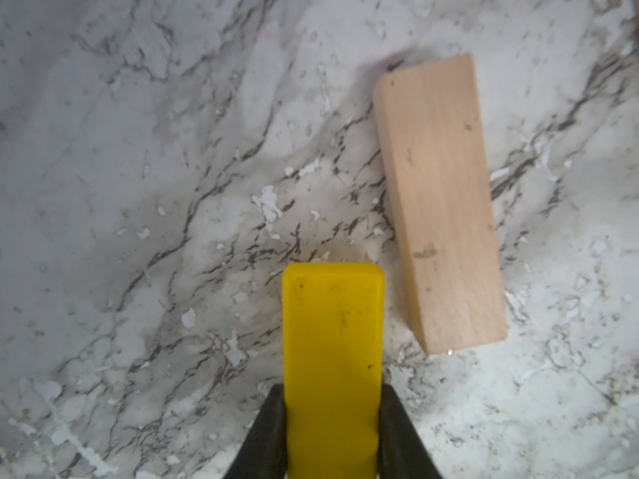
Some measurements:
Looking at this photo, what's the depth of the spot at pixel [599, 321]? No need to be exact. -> Roughly 0.09 meters
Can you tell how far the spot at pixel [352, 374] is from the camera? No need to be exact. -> Roughly 0.07 meters
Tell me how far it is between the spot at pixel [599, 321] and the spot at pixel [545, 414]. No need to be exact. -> Roughly 0.04 meters
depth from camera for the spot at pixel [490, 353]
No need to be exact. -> Roughly 0.09 meters
